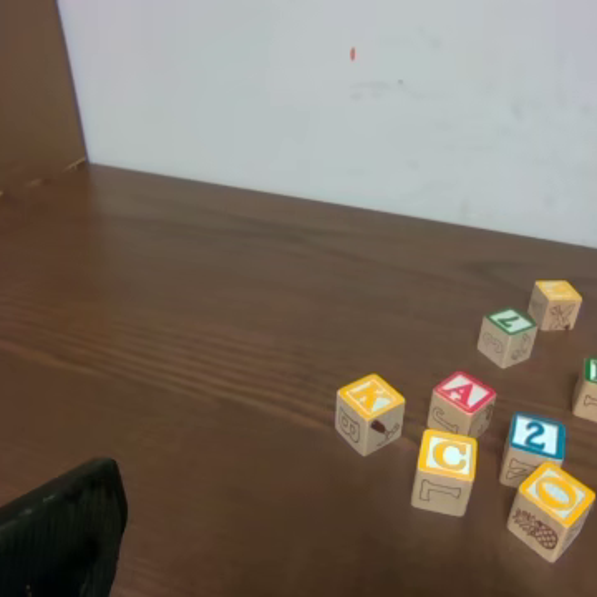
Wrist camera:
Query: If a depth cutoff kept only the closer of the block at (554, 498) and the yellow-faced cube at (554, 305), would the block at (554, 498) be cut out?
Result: no
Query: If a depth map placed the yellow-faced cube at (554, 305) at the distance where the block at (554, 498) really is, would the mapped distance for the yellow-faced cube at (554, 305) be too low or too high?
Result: too low
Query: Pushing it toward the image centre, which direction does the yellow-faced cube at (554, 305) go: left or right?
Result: left
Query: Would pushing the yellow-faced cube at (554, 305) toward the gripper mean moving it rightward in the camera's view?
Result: no
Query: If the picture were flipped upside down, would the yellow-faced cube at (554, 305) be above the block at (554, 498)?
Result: no
